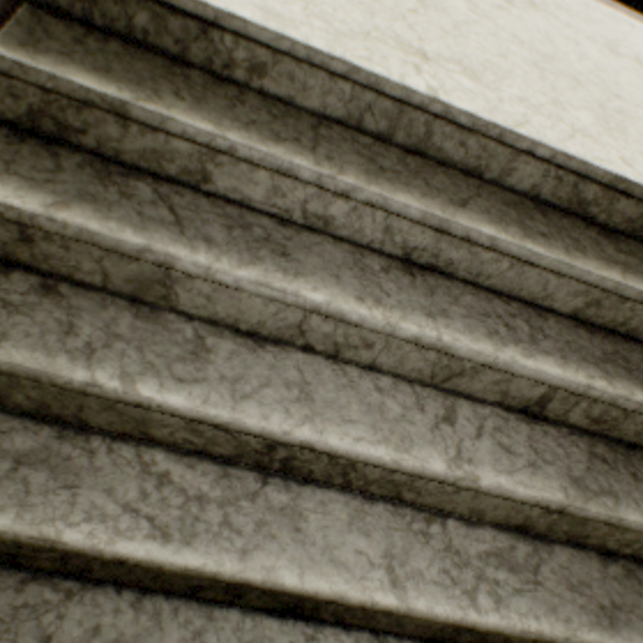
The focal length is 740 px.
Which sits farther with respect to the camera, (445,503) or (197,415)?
(445,503)

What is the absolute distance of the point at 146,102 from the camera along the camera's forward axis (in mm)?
1875

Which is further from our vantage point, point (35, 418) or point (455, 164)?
point (455, 164)

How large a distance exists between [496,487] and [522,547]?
0.25 meters

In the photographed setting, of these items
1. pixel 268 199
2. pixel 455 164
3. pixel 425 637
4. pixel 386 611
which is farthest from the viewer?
pixel 455 164

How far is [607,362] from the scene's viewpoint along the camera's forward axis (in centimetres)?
212

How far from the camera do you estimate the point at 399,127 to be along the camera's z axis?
7.21ft

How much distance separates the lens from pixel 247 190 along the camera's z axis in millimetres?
2009

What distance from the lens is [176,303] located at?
1.88 m

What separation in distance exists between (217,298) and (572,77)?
174cm

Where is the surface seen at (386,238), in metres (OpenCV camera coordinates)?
(0.19, -0.22, 2.09)

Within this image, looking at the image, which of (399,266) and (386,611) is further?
(399,266)

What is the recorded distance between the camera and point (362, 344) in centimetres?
195

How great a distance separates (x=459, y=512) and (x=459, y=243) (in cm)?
75

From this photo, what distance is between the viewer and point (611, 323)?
7.40 ft

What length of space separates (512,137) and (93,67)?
44.6 inches

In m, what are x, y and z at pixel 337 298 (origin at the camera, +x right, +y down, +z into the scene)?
(0.05, -0.05, 1.87)

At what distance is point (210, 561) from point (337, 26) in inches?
60.4

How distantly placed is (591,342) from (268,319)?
3.22ft

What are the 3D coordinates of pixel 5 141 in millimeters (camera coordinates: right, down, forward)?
(-740, -412, 1858)

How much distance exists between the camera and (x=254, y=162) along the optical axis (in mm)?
1927

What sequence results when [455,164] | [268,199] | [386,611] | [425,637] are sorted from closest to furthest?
[386,611], [425,637], [268,199], [455,164]

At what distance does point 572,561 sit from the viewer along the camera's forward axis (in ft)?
6.46
